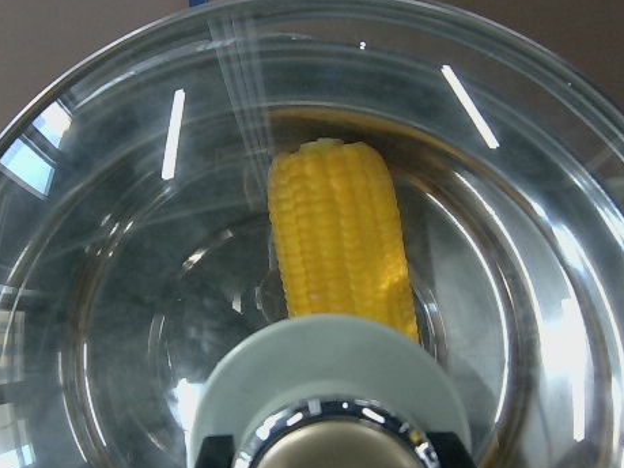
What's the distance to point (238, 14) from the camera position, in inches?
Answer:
8.0in
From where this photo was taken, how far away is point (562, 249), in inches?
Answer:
9.0in
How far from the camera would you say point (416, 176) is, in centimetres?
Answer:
25.5cm
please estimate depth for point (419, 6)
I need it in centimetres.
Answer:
20.0cm
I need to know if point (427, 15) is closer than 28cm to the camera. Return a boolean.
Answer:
True
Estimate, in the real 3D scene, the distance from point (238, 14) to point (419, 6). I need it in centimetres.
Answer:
5.8cm
